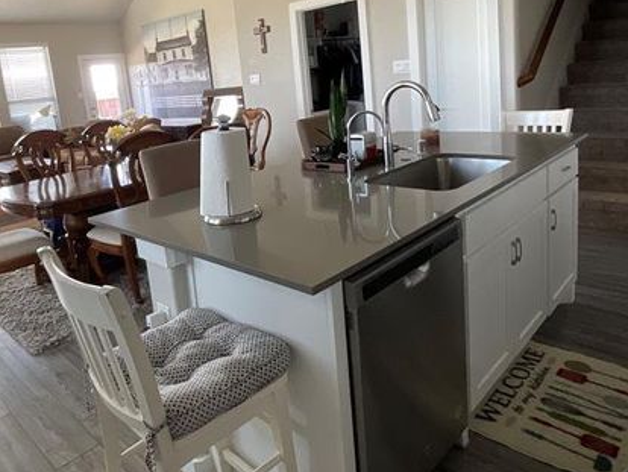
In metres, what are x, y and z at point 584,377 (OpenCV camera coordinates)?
(1.04, 0.52, 2.17)

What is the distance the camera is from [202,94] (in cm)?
739

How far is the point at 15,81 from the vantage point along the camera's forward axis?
24.9ft

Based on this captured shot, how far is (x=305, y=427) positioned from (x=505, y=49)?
11.3 ft

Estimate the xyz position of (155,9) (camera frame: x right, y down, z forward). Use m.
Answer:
(-2.73, -3.89, 7.71)

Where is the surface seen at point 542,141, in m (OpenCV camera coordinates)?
(1.05, -0.46, 2.37)

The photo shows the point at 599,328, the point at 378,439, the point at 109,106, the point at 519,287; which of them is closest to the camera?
the point at 378,439

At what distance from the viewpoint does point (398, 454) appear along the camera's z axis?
1.46 meters

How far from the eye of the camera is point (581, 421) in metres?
1.96

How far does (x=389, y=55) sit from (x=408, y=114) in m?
0.58

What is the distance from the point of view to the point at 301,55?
510 centimetres

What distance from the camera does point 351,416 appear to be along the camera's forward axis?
1.30 meters

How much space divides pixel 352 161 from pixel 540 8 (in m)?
3.08

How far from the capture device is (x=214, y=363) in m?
1.25

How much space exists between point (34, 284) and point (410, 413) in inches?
116

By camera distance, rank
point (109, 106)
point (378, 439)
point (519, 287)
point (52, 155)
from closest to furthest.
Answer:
point (378, 439) < point (519, 287) < point (52, 155) < point (109, 106)

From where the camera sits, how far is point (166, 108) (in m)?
8.27

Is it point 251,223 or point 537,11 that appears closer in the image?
point 251,223

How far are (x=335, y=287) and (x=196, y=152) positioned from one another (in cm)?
157

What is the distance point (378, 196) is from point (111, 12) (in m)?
8.67

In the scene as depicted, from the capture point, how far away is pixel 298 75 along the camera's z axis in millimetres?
5208

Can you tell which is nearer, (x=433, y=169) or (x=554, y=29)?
(x=433, y=169)

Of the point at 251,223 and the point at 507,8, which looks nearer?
the point at 251,223
